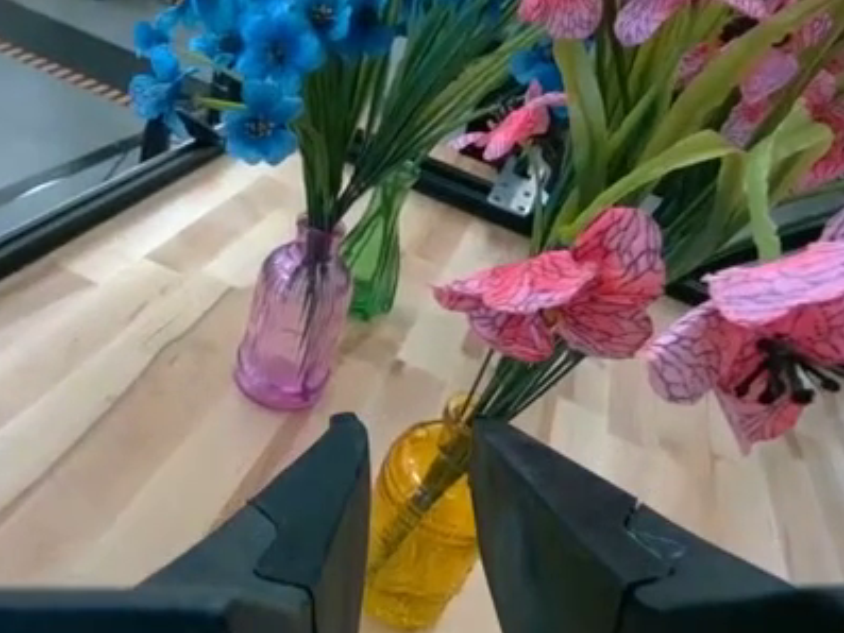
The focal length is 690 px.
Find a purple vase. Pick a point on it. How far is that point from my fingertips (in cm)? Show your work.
Where the fingertips would meet: at (424, 445), depth ≈ 11.0 cm
Purple vase: at (300, 300), depth ≈ 42.0 cm
Forward = object depth - fingertip depth = 42.0 - 11.0 = 31.0 cm
Right of the fingertips ≈ -4.7 cm
Down from the fingertips ≈ -3.4 cm
Straight-line distance = √(forward² + right² + down²) = √(31.0² + (-4.7)² + (-3.4)²) = 31.5 cm
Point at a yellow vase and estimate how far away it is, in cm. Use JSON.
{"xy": [413, 585], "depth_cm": 33.8}
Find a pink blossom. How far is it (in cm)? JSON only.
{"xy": [760, 347], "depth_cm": 8.3}
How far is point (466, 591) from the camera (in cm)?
38.8
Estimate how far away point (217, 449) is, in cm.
42.1
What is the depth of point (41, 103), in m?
2.593
